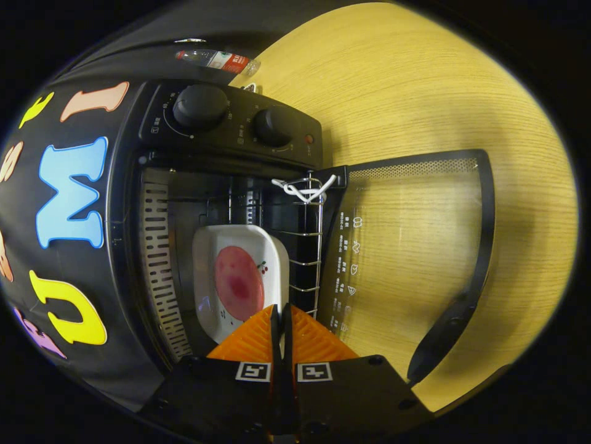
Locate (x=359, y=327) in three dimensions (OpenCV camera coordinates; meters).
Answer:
(0.066, 0.119, 0.168)

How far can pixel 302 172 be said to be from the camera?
177 millimetres

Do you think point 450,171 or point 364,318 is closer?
point 450,171

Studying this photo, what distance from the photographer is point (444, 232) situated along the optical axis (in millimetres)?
120

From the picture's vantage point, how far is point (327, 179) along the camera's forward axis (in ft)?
0.528

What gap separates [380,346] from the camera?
14.8cm

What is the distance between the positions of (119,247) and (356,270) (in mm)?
188

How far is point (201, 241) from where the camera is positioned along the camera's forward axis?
21.7 centimetres

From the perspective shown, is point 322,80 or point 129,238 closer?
point 129,238

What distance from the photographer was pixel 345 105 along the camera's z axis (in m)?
0.178

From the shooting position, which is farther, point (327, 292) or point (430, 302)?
point (327, 292)

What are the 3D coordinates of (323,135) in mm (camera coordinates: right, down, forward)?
(32, -110, 205)

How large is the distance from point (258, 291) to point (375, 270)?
0.105 meters

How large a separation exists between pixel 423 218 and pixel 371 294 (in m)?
0.089

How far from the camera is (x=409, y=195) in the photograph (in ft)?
0.466

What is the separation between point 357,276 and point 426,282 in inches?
2.59

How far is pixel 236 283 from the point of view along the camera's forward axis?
0.186 m
